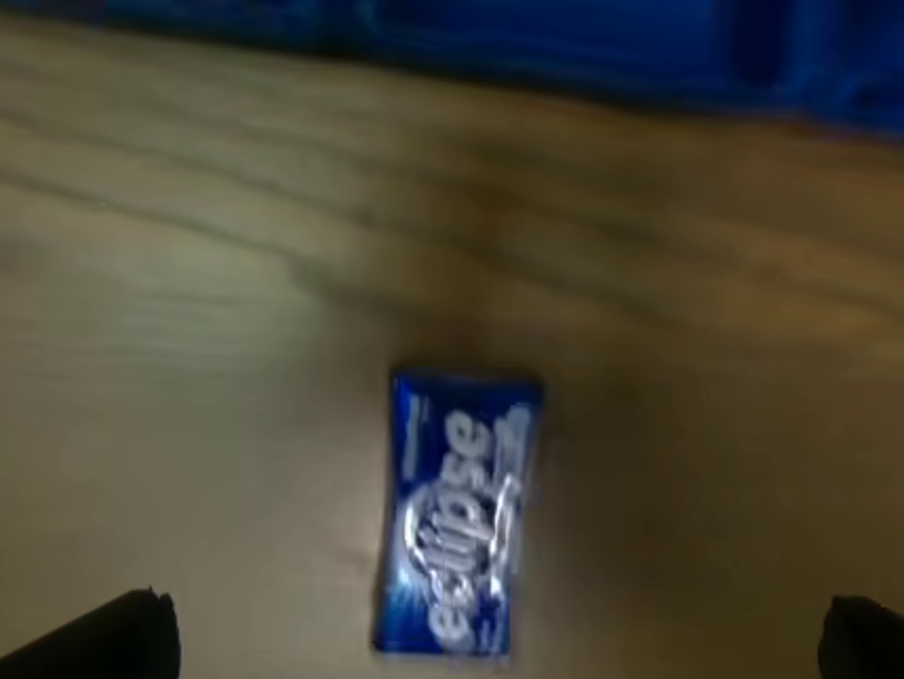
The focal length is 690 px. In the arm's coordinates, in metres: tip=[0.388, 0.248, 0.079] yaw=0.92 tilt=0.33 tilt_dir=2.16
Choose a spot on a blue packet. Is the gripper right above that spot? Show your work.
Blue packet: at (458, 517)
Where the gripper would land: (478, 459)
Gap right in the picture ≈ -0.004 m
Gap up in the picture ≈ -0.014 m
Picture right, in the arm's axes = (cos(yaw), sin(yaw)) = (cos(0.92), sin(0.92)) = (0.606, 0.796)
Picture up, in the arm's axes = (-sin(yaw), cos(yaw)) = (-0.796, 0.606)
Move = gap right * picture right + gap up * picture up = -0.004 * (0.606, 0.796) + (-0.014) * (-0.796, 0.606) = (0.009, -0.012) m
New position = tip + move = (0.388, 0.248) + (0.009, -0.012) = (0.397, 0.236) m
Distance to move = sqrt(0.009^2 + (-0.012)^2) = 0.015 m
Lined up (within 0.02 m)? 0.015 < 0.02, so yes
